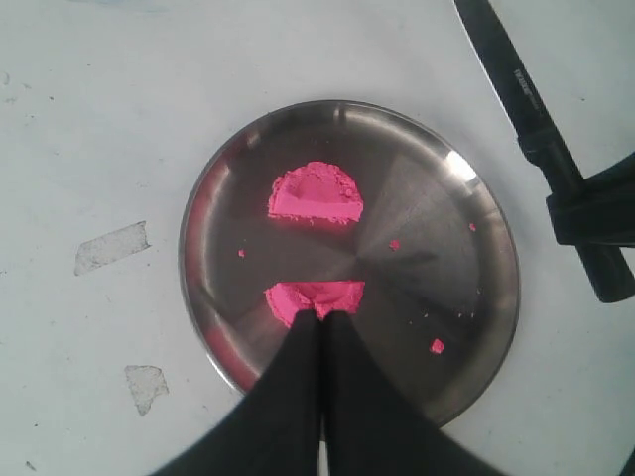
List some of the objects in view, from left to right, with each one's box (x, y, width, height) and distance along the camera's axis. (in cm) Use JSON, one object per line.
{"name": "round metal plate", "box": [180, 101, 339, 323], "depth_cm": 39.4}
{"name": "pink dough piece", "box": [265, 281, 100, 46], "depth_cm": 32.9}
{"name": "pink dough piece", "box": [268, 162, 95, 62], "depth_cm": 36.1}
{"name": "pink dough piece", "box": [430, 338, 14, 16], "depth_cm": 36.5}

